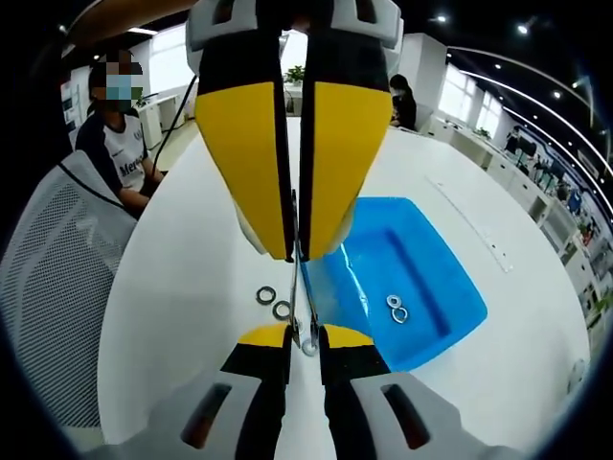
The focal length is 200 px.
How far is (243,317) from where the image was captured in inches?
6.25

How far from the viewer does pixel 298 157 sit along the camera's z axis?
15.49 inches

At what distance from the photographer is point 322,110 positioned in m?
0.042

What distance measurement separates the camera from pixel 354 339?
0.280 feet

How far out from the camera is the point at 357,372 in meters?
0.063

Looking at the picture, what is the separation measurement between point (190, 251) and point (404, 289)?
9.39 inches

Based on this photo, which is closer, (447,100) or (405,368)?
(405,368)

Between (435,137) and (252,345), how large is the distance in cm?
364.7

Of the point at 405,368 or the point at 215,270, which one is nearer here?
the point at 405,368

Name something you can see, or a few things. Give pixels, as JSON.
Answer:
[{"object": "tweezers", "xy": [305, 307]}]

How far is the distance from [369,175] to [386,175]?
0.141ft

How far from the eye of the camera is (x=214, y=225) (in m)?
0.233

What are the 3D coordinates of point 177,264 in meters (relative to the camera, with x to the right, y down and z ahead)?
(-0.142, 0.033, 0.186)

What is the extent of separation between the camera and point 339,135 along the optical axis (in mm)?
45

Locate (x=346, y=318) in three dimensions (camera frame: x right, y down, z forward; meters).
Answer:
(0.032, 0.072, 0.161)

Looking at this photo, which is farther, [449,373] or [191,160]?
[191,160]

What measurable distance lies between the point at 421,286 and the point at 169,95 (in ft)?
16.005

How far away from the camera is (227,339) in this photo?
14.2cm
